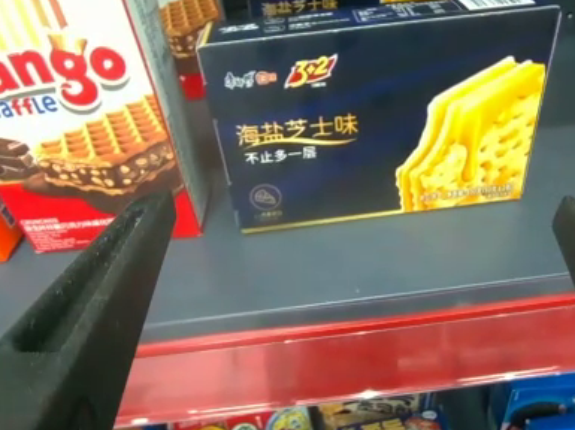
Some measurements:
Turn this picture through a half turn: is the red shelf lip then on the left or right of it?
left

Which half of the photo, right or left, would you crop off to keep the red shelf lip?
left

